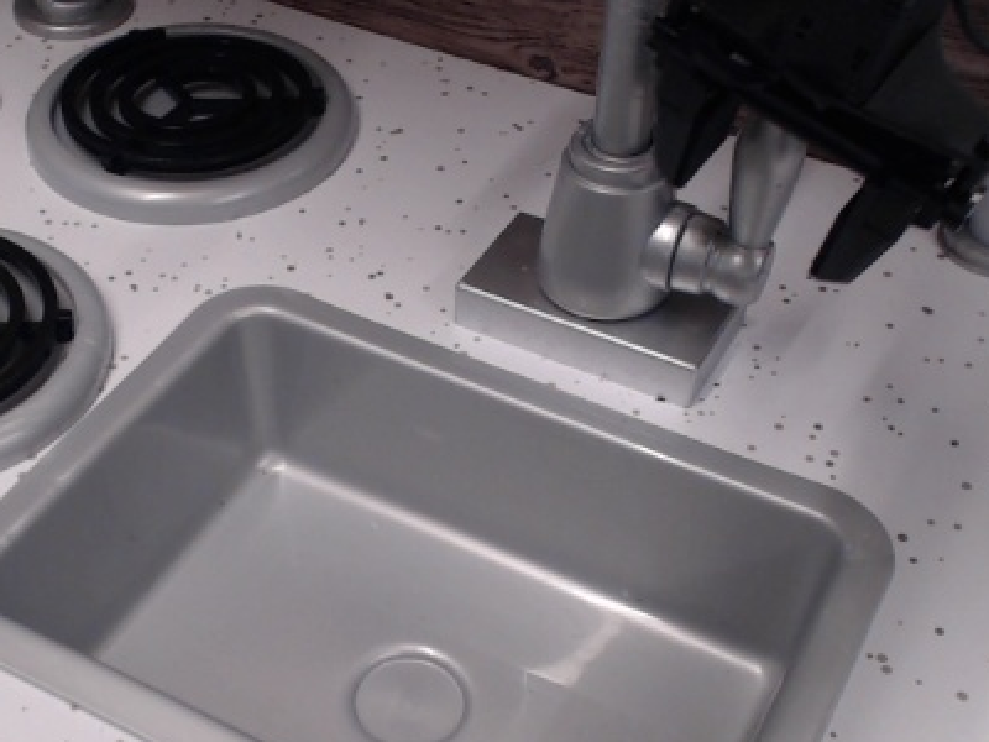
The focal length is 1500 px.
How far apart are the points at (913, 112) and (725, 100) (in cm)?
6.6
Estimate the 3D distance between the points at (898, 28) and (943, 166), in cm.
4.6
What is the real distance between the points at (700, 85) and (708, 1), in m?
0.023
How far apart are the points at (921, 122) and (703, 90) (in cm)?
5.9
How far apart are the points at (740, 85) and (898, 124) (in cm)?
4.9
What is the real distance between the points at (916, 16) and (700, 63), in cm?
6.1
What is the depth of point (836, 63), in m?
0.383
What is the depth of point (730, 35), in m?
0.417
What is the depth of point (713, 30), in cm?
41.2
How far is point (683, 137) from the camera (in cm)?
43.4
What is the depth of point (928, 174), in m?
0.396
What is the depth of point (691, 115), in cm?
42.5
